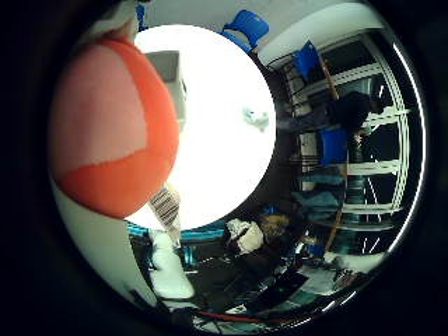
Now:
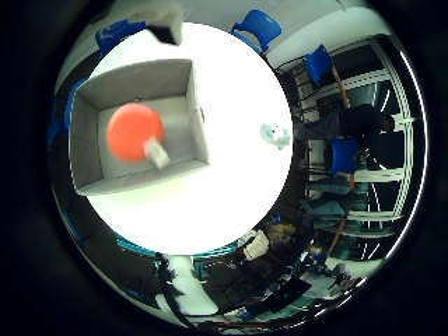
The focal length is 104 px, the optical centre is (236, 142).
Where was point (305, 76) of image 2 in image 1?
[295, 72]
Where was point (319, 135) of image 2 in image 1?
[309, 125]
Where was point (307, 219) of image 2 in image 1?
[301, 211]
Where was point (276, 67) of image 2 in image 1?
[266, 65]
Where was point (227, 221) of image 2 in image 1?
[210, 196]
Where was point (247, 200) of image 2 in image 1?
[229, 176]
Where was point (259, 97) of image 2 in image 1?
[241, 85]
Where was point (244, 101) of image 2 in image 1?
[226, 88]
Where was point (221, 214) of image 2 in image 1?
[204, 188]
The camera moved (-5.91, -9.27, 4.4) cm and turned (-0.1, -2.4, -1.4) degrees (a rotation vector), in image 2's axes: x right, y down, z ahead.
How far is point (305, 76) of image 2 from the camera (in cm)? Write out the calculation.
In image 1: (295, 72)
Lens distortion: too large to triangulate
Estimated depth ~ 210.9 cm
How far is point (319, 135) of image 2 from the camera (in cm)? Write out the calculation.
In image 1: (309, 125)
Lens distortion: too large to triangulate
Estimated depth ~ 105.0 cm
